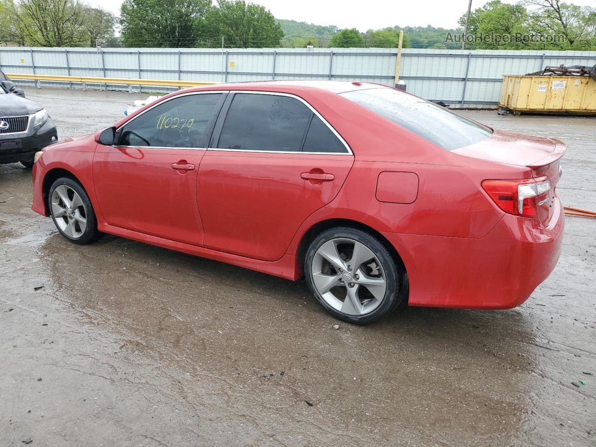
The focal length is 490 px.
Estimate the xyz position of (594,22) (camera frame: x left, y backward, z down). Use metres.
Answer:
(-25.34, -41.97, -17.19)

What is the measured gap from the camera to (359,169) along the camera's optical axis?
315 centimetres

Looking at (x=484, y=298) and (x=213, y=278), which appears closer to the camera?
(x=484, y=298)

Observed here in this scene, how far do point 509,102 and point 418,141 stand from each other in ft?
64.9

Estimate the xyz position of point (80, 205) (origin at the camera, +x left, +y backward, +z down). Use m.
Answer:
(2.12, -4.78, -0.17)

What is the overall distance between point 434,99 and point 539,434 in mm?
22138

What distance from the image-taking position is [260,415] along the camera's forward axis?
2547mm

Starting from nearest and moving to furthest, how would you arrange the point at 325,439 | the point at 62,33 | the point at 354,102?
the point at 325,439, the point at 354,102, the point at 62,33

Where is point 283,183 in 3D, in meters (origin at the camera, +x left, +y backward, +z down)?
(0.10, -3.43, -0.28)

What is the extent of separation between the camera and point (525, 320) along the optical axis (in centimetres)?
355

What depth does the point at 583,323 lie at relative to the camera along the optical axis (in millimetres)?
3480

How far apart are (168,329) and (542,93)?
20.1 m

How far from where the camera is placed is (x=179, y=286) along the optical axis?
13.3 ft

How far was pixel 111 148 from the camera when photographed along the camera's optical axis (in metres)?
4.40

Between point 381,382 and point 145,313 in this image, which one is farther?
point 145,313

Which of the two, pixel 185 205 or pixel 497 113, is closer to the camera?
pixel 185 205

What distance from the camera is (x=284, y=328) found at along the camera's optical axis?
3.41 metres

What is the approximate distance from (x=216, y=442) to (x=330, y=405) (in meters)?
0.63

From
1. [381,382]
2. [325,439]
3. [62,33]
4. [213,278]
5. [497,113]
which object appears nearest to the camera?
[325,439]

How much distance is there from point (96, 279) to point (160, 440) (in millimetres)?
2148

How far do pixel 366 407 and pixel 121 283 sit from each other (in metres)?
2.39

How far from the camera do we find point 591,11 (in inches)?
1666

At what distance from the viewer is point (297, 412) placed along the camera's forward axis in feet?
8.45
